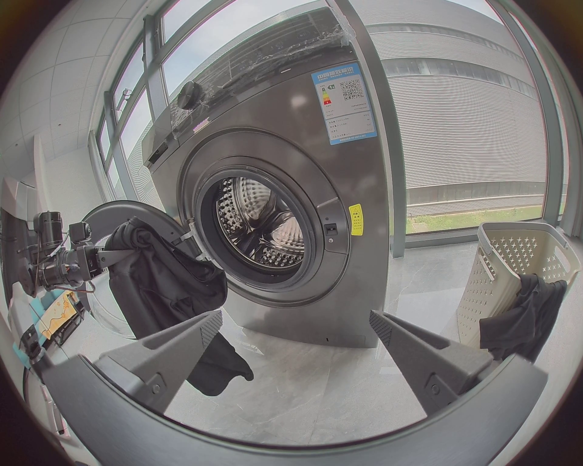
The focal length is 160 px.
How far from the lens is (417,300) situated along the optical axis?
0.519 m

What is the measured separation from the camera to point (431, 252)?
0.710 meters

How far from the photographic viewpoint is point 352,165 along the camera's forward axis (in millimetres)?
209

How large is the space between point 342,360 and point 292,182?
1.843 feet

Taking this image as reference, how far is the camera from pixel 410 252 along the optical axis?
779 millimetres

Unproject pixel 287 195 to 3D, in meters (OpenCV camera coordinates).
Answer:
(-0.010, -0.065, 0.270)

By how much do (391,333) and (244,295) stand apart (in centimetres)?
48.3

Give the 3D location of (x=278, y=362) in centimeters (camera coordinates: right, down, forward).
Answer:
(-5.1, 47.2, 47.3)

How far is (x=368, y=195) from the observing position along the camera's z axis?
0.726 ft

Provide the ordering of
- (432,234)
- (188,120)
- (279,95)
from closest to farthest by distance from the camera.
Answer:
(279,95) < (188,120) < (432,234)

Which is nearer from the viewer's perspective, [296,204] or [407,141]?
[296,204]

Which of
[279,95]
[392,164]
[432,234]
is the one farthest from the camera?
[432,234]

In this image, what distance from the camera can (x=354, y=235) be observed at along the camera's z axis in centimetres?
25.9

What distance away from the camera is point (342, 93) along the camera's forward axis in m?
0.164

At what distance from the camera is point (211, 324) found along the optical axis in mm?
81

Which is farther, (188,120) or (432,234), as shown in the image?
(432,234)

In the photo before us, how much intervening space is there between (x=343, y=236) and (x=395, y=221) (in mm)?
615

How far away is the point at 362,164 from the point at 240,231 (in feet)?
1.900

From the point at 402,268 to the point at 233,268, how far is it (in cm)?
78.9

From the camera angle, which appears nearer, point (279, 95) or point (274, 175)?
point (279, 95)

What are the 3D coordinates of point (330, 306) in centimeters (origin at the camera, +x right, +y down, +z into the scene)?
(9.4, 18.3, 36.7)

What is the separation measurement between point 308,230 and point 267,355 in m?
0.535

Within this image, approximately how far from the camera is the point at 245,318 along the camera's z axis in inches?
22.49
